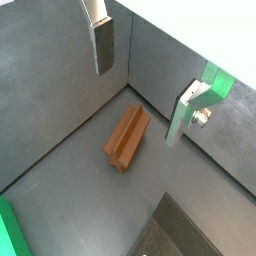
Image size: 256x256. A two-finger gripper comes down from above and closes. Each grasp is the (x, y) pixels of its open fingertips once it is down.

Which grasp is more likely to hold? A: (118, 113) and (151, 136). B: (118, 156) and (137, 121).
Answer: A

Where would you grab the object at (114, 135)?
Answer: [[112, 127], [145, 148]]

